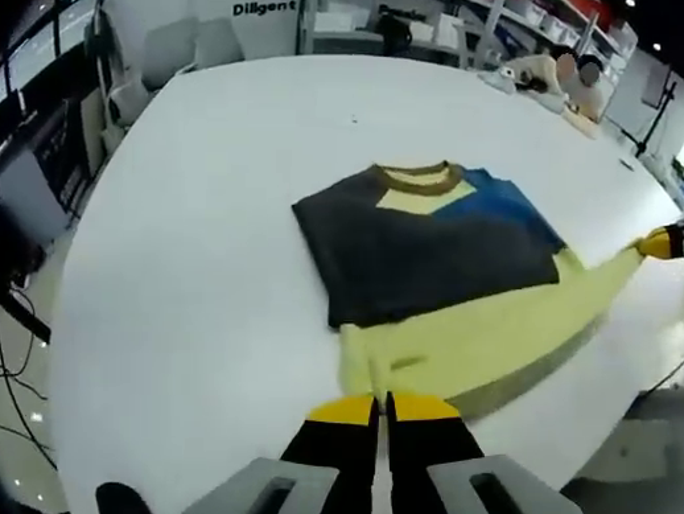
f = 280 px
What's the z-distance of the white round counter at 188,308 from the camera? It's roughly 23.0 cm from the lens.
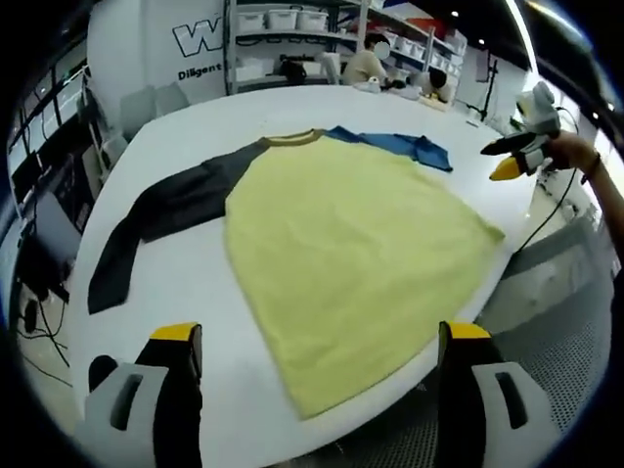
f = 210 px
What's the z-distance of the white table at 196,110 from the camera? It's roughly 66.6 cm from the lens.
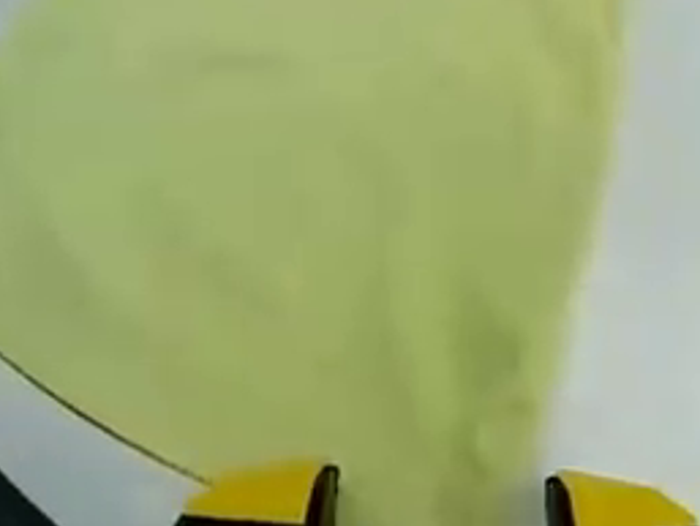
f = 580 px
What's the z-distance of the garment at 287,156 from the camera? It's roughly 18.3 cm from the lens.
